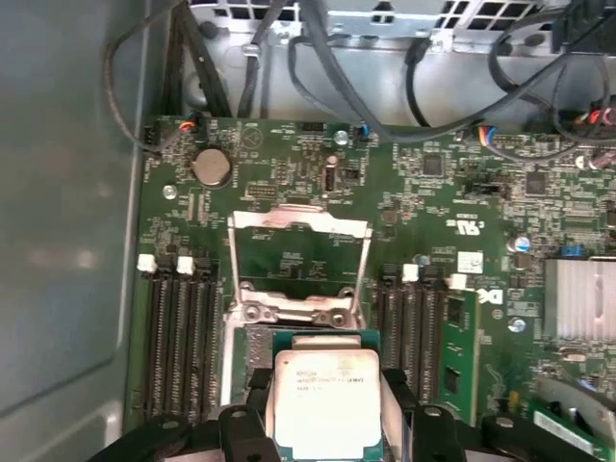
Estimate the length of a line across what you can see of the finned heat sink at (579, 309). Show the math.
Actual span ≈ 4.1 cm
Opposite edges: (579, 339), (581, 260)
Span in the image = sqrt((581 - 579)^2 + (339 - 260)^2) = 79 px
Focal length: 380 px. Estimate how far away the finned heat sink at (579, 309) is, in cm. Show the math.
Depth = focal length * actual span / span in the image = 380 * 4.1 / 79 = 19.7 cm
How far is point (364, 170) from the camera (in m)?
0.214
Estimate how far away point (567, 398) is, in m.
0.161
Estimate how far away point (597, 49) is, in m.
0.168
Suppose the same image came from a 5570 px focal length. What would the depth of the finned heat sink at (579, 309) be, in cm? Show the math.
Depth = focal length * actual span / span in the image = 5570 * 4.1 / 79 = 289.1 cm
